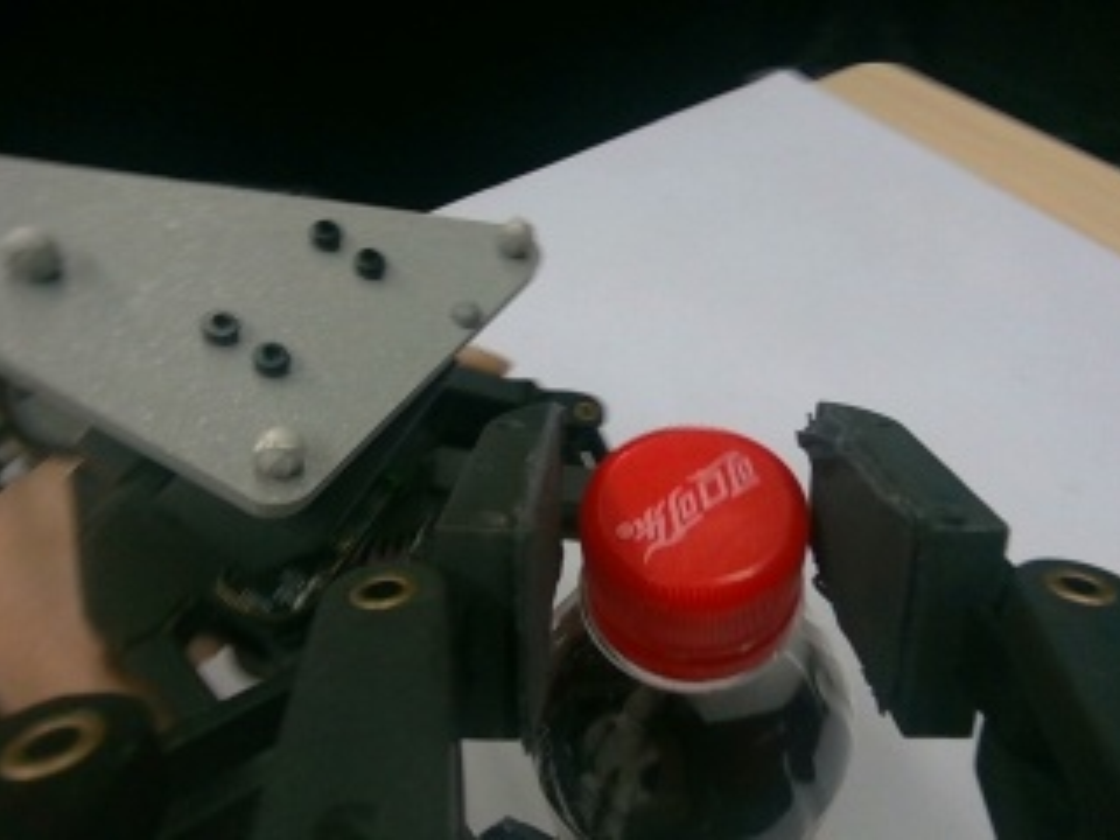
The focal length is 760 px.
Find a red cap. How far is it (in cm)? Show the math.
Position in the image: (691, 502)
Endpoints: (694, 428), (694, 680)
Size in the image = 680 - 428 = 252 px
Actual size ≈ 3.7 cm
Distance from the camera = focal length × actual size / size in the image = 760 × 3.7 / 252 = 11.2 cm
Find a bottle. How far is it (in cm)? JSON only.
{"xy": [691, 733], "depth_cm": 12.5}
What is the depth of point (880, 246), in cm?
42.4
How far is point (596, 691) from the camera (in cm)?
13.4
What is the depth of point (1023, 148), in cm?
49.9
